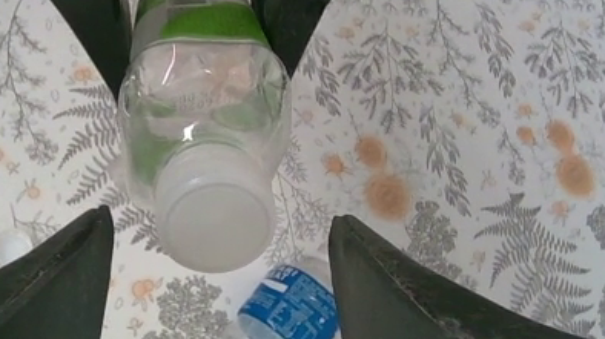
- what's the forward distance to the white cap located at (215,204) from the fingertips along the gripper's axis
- 0.6 cm
